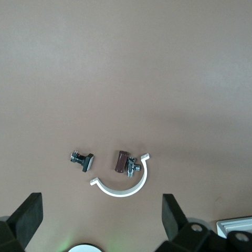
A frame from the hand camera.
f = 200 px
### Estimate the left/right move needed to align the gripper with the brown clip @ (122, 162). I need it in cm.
3 centimetres to the right

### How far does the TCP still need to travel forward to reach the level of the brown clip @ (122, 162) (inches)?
17 inches

